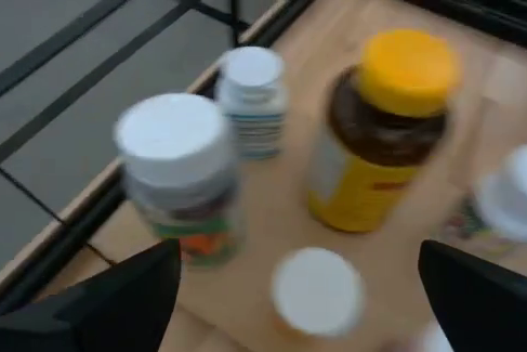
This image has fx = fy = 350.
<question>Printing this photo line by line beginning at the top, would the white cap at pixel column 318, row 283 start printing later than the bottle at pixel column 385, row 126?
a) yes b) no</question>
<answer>a) yes</answer>
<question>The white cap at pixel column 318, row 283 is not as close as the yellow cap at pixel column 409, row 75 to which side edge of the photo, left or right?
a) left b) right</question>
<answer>b) right</answer>
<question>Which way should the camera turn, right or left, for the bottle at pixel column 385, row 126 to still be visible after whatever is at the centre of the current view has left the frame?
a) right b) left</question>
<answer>a) right</answer>
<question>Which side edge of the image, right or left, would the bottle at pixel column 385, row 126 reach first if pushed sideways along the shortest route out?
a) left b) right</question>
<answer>b) right</answer>
